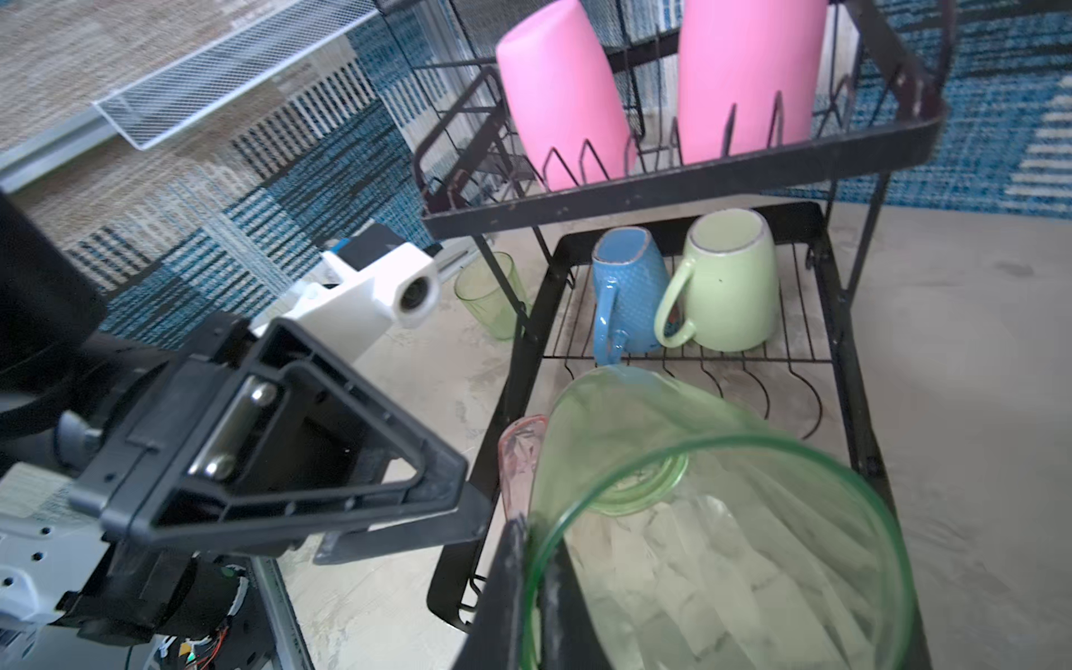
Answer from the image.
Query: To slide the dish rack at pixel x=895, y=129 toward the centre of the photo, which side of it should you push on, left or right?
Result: right
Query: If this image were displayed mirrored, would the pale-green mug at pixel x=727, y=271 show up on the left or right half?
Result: left
